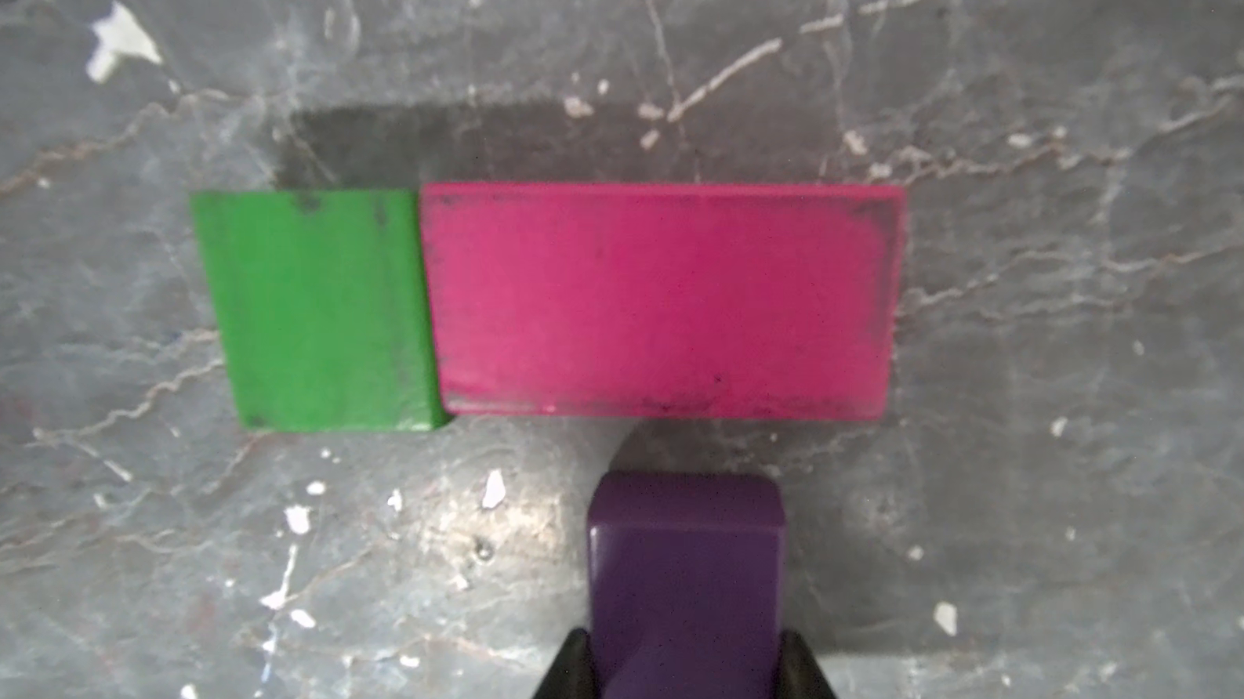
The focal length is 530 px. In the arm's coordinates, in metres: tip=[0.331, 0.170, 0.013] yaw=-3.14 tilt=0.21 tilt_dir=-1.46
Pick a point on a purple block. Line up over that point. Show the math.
Purple block: pixel (683, 556)
Where the gripper would land: (696, 653)
Error right in the image ≈ -0.001 m
Error up in the image ≈ 0.026 m
Image right, in the arm's axes = (cos(yaw), sin(yaw)) = (cos(-3.14), sin(-3.14)) = (-1.000, -0.002)
Image up, in the arm's axes = (-sin(yaw), cos(yaw)) = (0.002, -1.000)
Move = error right × image right + error up × image up = -0.001 × (-1.000, -0.002) + 0.026 × (0.002, -1.000) = (0.001, -0.026) m
Goal = tip + move = (0.331, 0.170) + (0.001, -0.026) = (0.332, 0.144) m
Length of the move = √(0.001² + (-0.026)²) = 0.026 m
Lined up before moving (within 0.02 m)? 0.026 ≥ 0.02, so no
